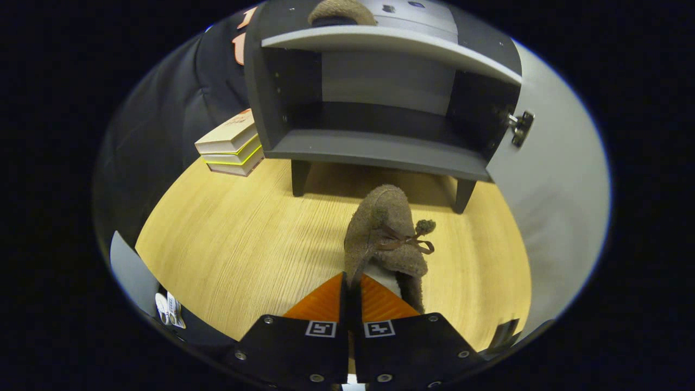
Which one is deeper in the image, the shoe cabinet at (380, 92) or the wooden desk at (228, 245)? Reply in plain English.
From the camera's viewpoint, the farther of the wooden desk at (228, 245) and the shoe cabinet at (380, 92) is the shoe cabinet.

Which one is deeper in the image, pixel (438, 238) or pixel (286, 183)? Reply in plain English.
From the camera's viewpoint, the farther of pixel (286, 183) and pixel (438, 238) is pixel (286, 183).

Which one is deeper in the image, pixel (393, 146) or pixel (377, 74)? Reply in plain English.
From the camera's viewpoint, the farther of pixel (377, 74) and pixel (393, 146) is pixel (377, 74).

